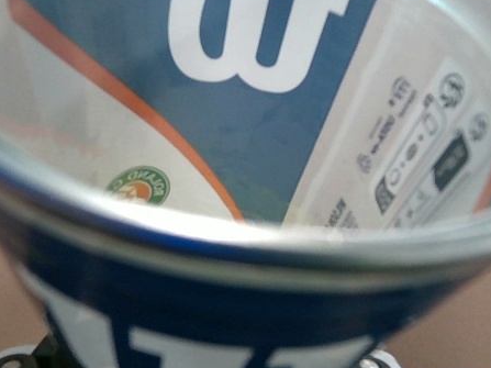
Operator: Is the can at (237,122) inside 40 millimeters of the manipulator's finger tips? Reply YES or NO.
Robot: NO
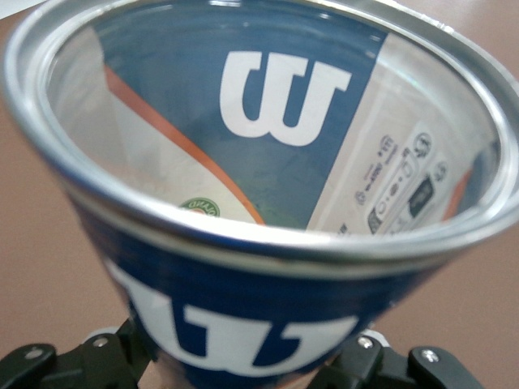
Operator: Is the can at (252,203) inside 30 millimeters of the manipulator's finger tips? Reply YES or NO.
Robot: NO
